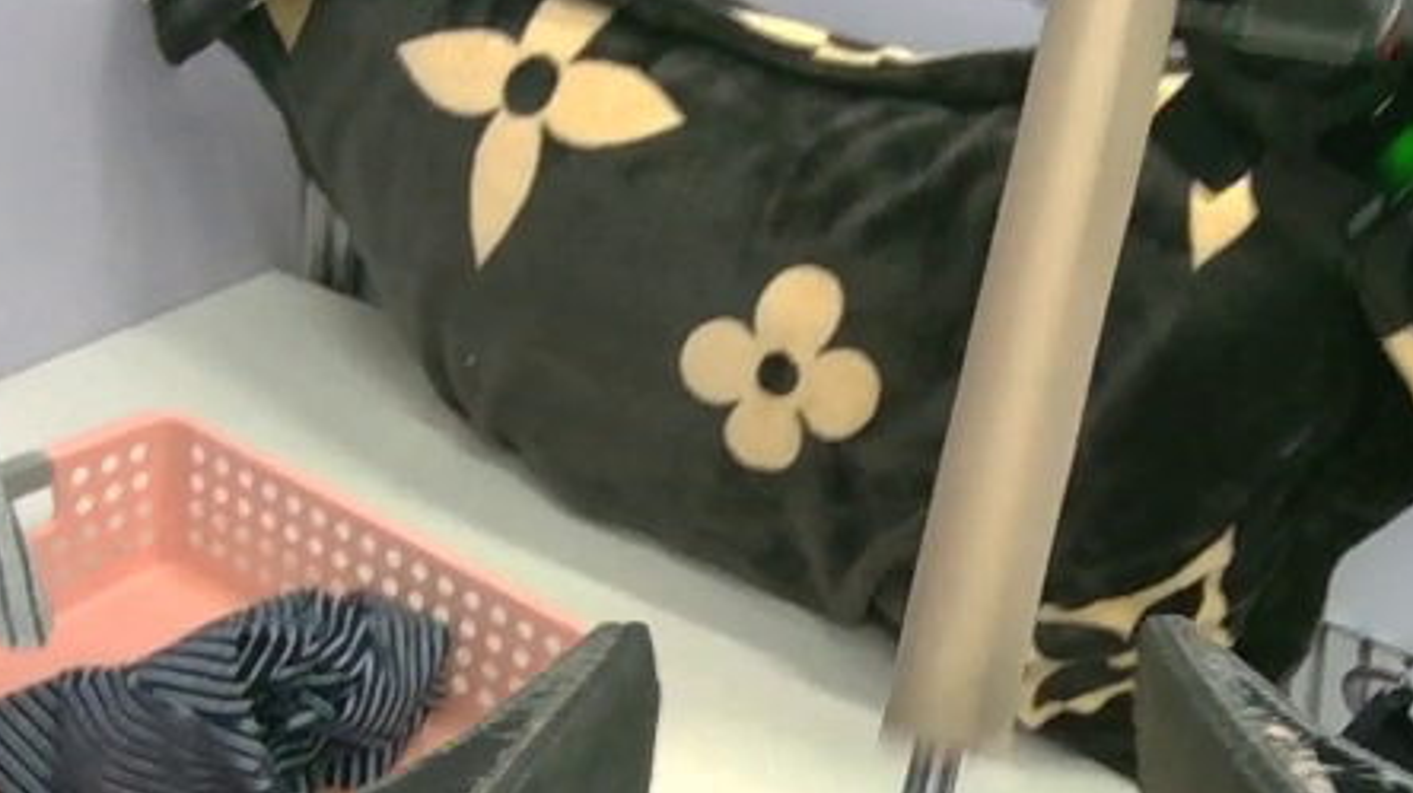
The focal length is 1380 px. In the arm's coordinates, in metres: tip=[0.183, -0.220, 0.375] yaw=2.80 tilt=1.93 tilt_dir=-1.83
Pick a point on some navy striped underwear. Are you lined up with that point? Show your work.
Navy striped underwear: at (163, 756)
Going straight down, the gripper lands at: (894, 643)
Error right in the picture ~ -0.211 m
Error up in the picture ~ 0.263 m (measured parallel to the ground, though from here the point appears below the landing spot)
Picture right, in the arm's axes = (cos(yaw), sin(yaw)) = (cos(2.80), sin(2.80)) = (-0.942, 0.335)
Picture up, in the arm's axes = (-sin(yaw), cos(yaw)) = (-0.335, -0.942)
Move = error right * picture right + error up * picture up = -0.211 * (-0.942, 0.335) + 0.263 * (-0.335, -0.942) = (0.111, -0.318) m
Target = tip + move = (0.183, -0.220) + (0.111, -0.318) = (0.294, -0.538) m
Length of the move = sqrt(0.111**2 + (-0.318)**2) = 0.337 m
Lined up (within 0.02 m)? 0.337 >= 0.02, so no
